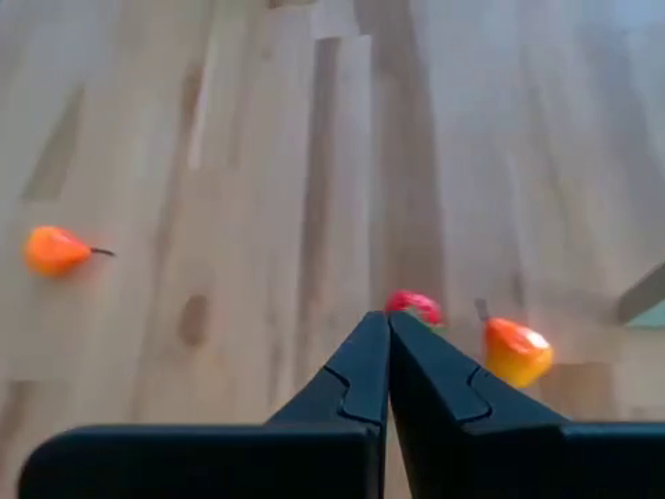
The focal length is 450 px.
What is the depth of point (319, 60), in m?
0.339
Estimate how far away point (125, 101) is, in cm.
34.7
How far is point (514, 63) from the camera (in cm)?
31.4
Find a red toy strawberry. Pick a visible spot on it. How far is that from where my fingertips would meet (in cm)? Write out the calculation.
Where the fingertips would meet: at (393, 325), depth ≈ 10.9 cm
Red toy strawberry: at (406, 300), depth ≈ 24.9 cm
Forward = object depth − fingertip depth = 24.9 − 10.9 = 14.0 cm
Right of the fingertips ≈ 2.1 cm
Down from the fingertips ≈ 1.0 cm
Total distance = √(forward² + right² + down²) = √(14.0² + 2.1² + 1.0²) = 14.2 cm
